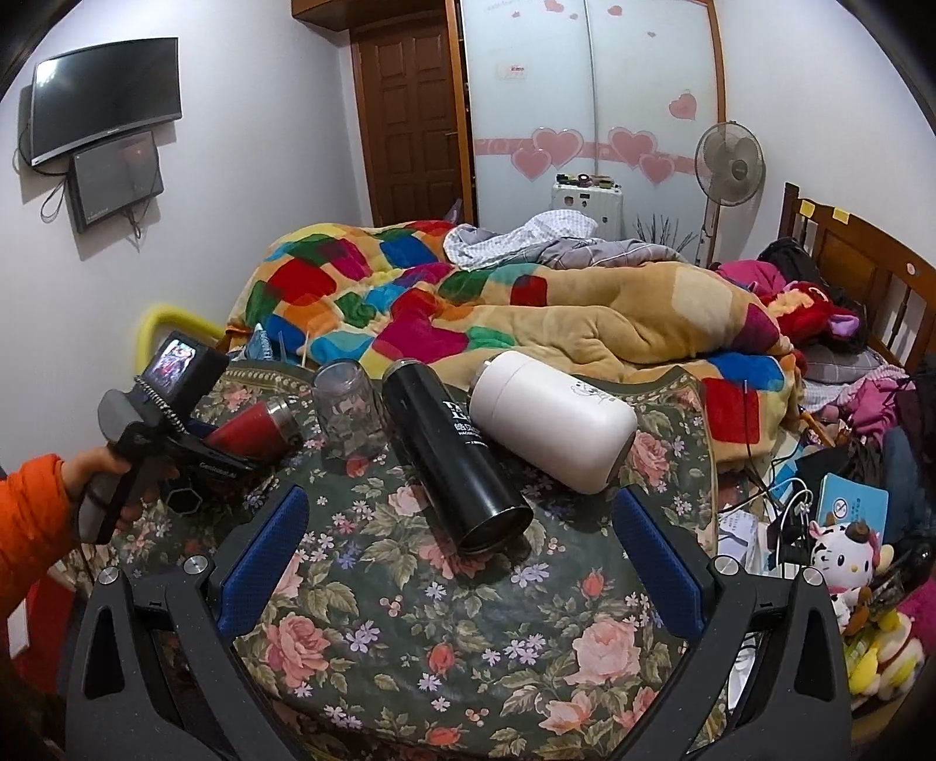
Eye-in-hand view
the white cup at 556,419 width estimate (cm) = 7.8
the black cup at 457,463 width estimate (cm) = 6.1
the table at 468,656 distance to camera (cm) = 20.3
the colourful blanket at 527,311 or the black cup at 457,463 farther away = colourful blanket
